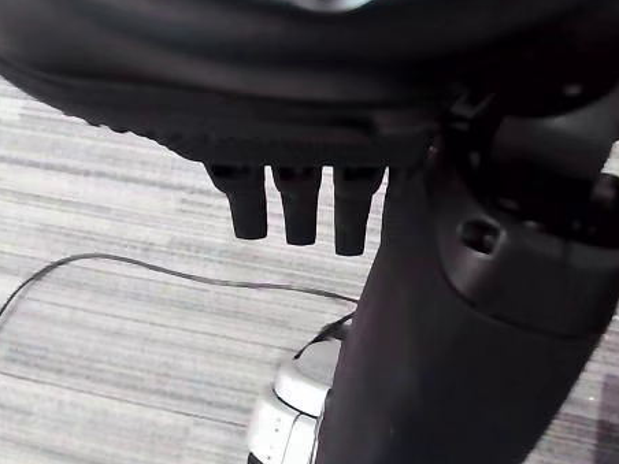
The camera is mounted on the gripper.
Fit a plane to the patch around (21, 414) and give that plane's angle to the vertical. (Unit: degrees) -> 90
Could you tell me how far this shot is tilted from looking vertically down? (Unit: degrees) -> 9
